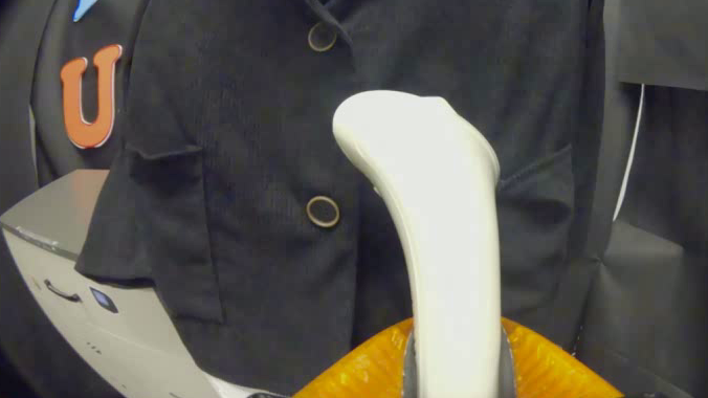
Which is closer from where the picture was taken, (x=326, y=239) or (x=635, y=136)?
(x=326, y=239)

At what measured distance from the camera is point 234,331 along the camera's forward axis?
0.858ft

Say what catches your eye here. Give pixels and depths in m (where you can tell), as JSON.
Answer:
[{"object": "dark jacket", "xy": [244, 119], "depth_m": 0.219}, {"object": "garment steamer", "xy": [438, 224]}]

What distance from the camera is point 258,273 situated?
0.247 metres

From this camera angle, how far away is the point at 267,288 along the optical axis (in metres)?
0.250

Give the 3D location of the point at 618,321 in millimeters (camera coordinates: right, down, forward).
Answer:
(679, 407, 649)

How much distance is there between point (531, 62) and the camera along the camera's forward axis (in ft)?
0.643

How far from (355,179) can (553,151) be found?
0.463ft

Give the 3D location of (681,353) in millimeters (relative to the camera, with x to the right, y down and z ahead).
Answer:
(728, 467, 430)

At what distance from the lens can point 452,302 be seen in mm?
106

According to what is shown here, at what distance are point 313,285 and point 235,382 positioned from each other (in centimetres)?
17.6

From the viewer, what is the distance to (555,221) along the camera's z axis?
0.711 ft

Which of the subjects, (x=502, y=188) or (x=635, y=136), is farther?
(x=635, y=136)

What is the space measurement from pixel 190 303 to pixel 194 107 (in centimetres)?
17.8

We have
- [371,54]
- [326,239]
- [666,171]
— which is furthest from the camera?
[666,171]

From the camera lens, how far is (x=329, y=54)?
0.201 m

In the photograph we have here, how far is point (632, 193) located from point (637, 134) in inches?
7.18

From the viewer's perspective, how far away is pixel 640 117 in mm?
600
